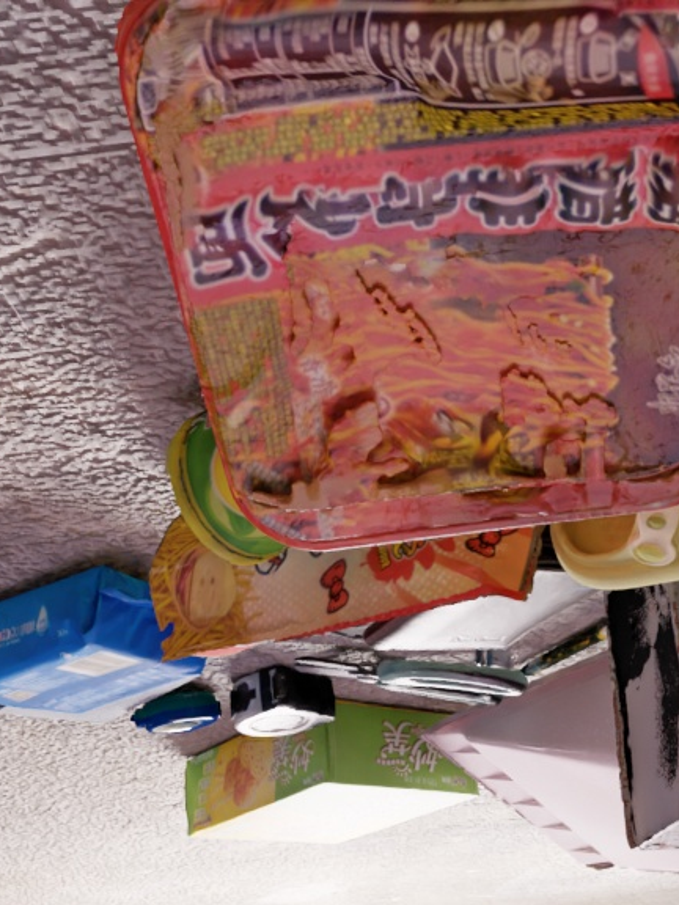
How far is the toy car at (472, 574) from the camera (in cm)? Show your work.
Opposite edges: (350, 562), (544, 541)
Physical span parallel to the image plane ≈ 10.9 cm
Apparent span = √((544 - 350)² + (562 - 541)²) = 195 px
Focal length ≈ 1440 px
Depth = focal length × physical span / apparent span = 1440 × 10.9 / 195 = 80.5 cm
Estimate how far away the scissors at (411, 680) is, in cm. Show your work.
Opposite edges: (295, 664), (524, 690)
Physical span parallel to the image plane ≈ 16.2 cm
Apparent span = √((524 - 295)² + (690 - 664)²) = 230 px
Depth = focal length × physical span / apparent span = 1440 × 16.2 / 230 = 101.4 cm
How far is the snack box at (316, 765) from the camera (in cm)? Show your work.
Opposite edges: (185, 804), (444, 717)
Physical span parallel to the image plane ≈ 22.6 cm
Apparent span = √((444 - 185)² + (804 - 717)²) = 273 px
Depth = focal length × physical span / apparent span = 1440 × 22.6 / 273 = 119.2 cm
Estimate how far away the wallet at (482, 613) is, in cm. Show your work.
Opposite edges: (368, 647), (550, 547)
Physical span parallel to the image plane ≈ 11.1 cm
Apparent span = √((550 - 368)² + (647 - 547)²) = 208 px
Depth = focal length × physical span / apparent span = 1440 × 11.1 / 208 = 76.8 cm
